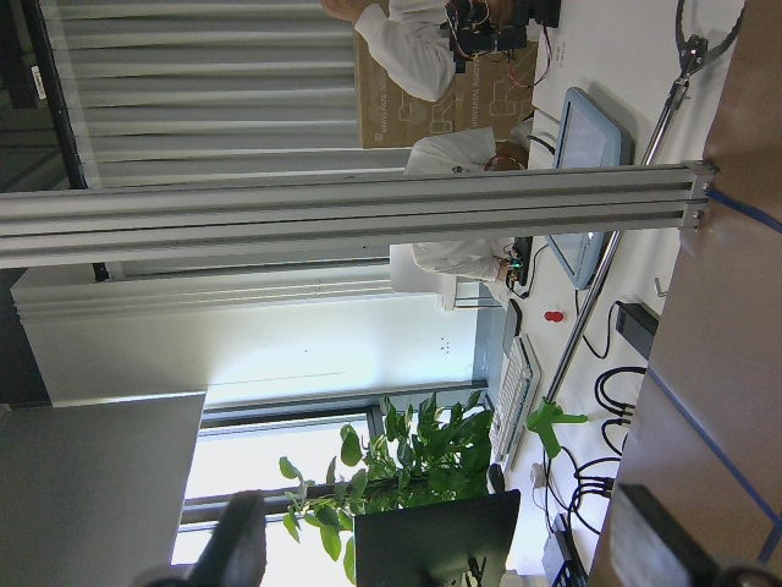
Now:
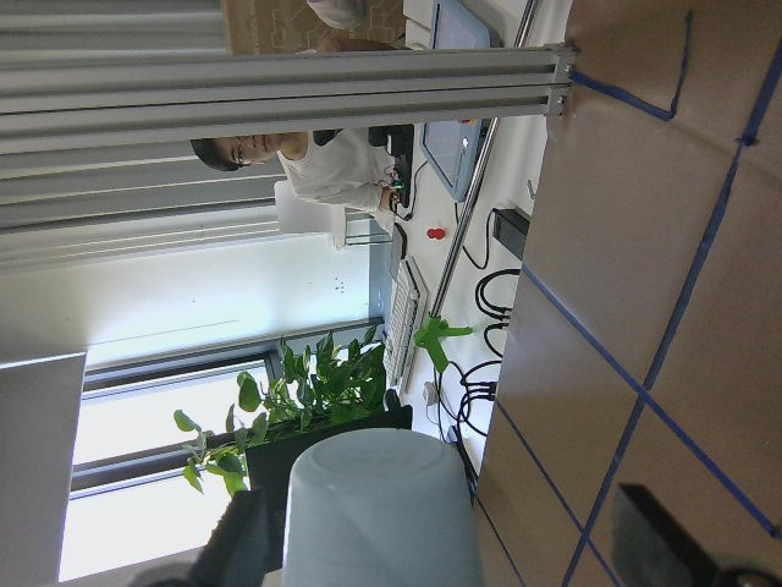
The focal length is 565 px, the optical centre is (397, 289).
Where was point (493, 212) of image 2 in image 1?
[616, 304]
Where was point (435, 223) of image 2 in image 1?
[553, 305]
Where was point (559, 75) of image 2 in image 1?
[695, 192]
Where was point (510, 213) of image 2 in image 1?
[635, 308]
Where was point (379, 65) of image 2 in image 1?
[518, 184]
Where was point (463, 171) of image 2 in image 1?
[587, 261]
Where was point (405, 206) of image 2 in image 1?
[522, 284]
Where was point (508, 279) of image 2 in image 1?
[632, 376]
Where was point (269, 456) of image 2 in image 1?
[376, 531]
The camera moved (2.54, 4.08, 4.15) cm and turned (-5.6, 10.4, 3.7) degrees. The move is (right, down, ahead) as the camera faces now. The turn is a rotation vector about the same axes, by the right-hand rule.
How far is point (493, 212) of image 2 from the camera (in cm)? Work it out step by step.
Match in image 1: (616, 304)
Lens distortion: small
Corrected for the turn = (616, 304) rotated by (5.6, -10.4, -3.7) degrees = (504, 239)
Shift in y = 239 - 212 = 27 px
Pixels from centre = 239 - 289 = -50 px
Depth = (focal length * move down - pixels from centre * move ahead) / shift = (565 * 4.08 - (-50) * 4.15) / 27 = (2305.2 - (-207.5)) / 27 = 2512.7 / 27 = 93.1 cm
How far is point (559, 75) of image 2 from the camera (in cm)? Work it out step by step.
Match in image 1: (695, 192)
Lens distortion: small
Corrected for the turn = (695, 192) rotated by (5.6, -10.4, -3.7) degrees = (571, 128)
Shift in y = 128 - 75 = 53 px
Pixels from centre = 128 - 289 = -161 px
Depth = (focal length * move down - pixels from centre * move ahead) / shift = (565 * 4.08 - (-161) * 4.15) / 53 = (2305.2 - (-668.15)) / 53 = 2973.35 / 53 = 56.1 cm
